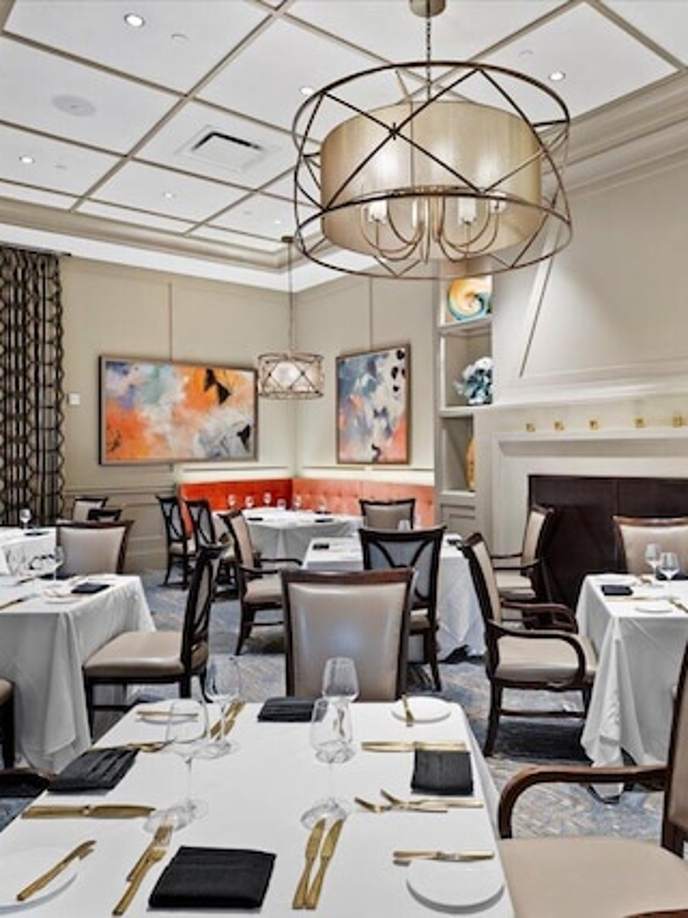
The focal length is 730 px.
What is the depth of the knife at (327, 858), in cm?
126.6
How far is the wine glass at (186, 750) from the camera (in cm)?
149.7
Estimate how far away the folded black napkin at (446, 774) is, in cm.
158.5
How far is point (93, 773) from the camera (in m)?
1.586
